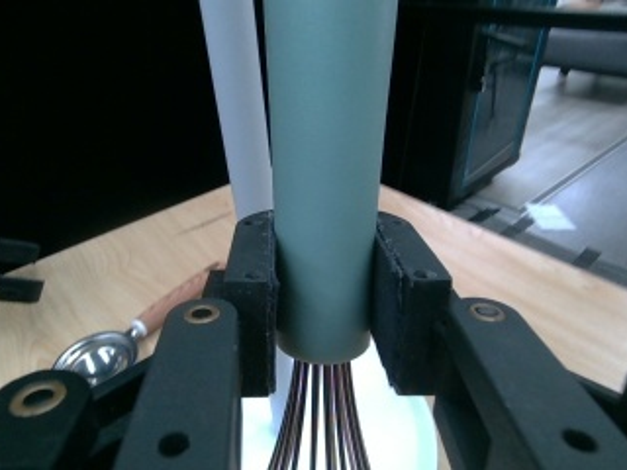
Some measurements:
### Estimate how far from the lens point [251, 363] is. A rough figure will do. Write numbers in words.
eight centimetres

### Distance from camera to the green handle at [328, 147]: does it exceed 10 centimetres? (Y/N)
N

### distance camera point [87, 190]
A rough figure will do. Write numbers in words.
one hundred seven centimetres

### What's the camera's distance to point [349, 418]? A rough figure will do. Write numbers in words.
nine centimetres

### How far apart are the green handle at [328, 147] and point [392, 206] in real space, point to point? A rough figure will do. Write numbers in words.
fifty centimetres

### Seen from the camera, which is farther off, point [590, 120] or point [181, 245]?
point [590, 120]

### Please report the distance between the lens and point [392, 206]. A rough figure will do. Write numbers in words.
fifty-seven centimetres

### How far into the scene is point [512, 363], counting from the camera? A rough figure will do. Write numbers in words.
six centimetres

